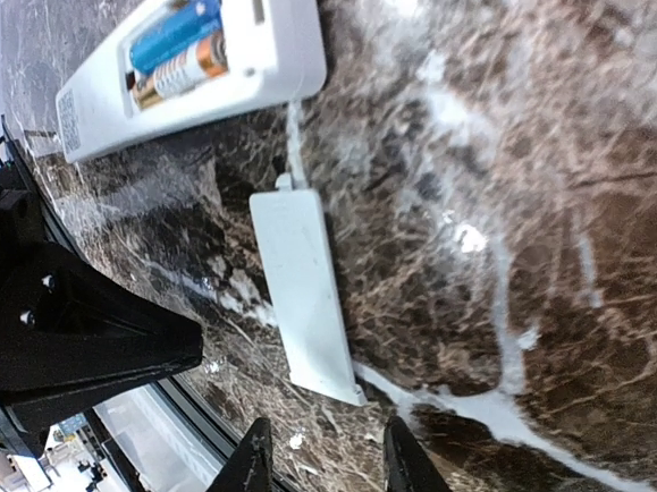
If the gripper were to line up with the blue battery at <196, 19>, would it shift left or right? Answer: left
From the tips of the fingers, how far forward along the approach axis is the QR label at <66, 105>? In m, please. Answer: 0.084 metres
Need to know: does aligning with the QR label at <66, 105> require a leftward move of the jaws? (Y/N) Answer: Y
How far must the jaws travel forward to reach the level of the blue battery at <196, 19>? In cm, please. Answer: 2.3 centimetres
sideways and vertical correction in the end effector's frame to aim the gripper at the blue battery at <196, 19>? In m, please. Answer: left: 0.029 metres and up: 0.099 metres
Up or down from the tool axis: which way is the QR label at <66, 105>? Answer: up
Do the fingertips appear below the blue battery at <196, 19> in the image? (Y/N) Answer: Y
